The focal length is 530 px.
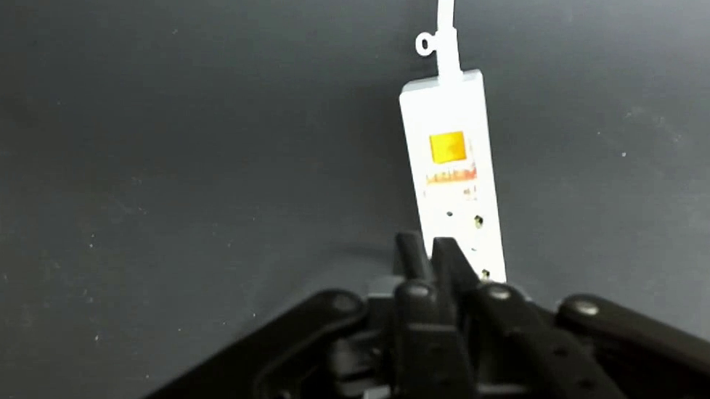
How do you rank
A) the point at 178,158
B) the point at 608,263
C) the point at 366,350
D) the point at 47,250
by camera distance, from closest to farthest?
the point at 366,350, the point at 608,263, the point at 178,158, the point at 47,250

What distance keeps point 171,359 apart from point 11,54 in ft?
1.03

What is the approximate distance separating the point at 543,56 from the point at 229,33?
0.701 ft

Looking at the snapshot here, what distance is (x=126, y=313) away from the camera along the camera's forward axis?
51.6 centimetres

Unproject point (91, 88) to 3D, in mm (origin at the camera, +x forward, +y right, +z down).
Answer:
(424, -213, -89)

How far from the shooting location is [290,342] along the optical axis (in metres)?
0.10

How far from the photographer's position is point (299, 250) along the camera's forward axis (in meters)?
0.44

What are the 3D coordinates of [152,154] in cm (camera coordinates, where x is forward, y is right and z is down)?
(43.6, -16.8, -3.8)

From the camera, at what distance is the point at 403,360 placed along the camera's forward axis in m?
0.10

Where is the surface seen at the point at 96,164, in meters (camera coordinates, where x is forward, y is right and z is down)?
(0.452, -0.223, -0.030)

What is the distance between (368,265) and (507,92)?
0.17m

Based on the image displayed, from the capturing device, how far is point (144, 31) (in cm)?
39.4

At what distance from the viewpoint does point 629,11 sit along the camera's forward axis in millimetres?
322

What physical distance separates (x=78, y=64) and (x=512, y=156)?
0.34 m

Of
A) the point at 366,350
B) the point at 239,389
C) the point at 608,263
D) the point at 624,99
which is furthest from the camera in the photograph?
the point at 608,263

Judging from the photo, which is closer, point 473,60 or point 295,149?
point 473,60

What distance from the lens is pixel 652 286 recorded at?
1.268 feet

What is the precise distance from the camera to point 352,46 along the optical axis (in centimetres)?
36.6

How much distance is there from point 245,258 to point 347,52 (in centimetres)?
19.8

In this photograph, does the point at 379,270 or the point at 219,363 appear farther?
the point at 379,270

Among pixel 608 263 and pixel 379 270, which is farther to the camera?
pixel 379 270

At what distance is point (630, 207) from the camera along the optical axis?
36.6cm
